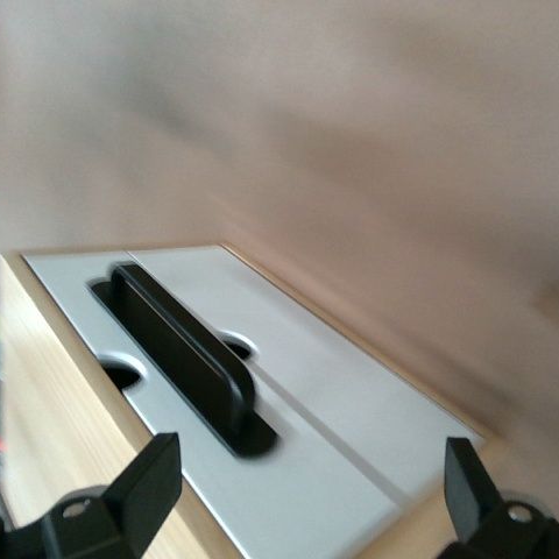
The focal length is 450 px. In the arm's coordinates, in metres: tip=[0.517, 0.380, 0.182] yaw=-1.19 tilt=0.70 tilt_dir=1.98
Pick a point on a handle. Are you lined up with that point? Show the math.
Handle: pixel (197, 363)
Where the gripper would land if lowered straight down: (502, 340)
Error right in the picture: about -0.115 m
Error up in the picture: about 0.002 m
Picture right, in the arm's axes = (cos(yaw), sin(yaw)) = (cos(-1.19), sin(-1.19)) = (0.372, -0.928)
Picture up, in the arm's axes = (-sin(yaw), cos(yaw)) = (0.928, 0.372)
Move = error right * picture right + error up * picture up = -0.115 * (0.372, -0.928) + 0.002 * (0.928, 0.372) = (-0.041, 0.107) m
Goal = tip + move = (0.517, 0.380) + (-0.041, 0.107) = (0.476, 0.487) m
Length of the move = sqrt((-0.041)^2 + 0.107^2) = 0.115 m
Lined up (within 0.02 m)? 0.115 >= 0.02, so no
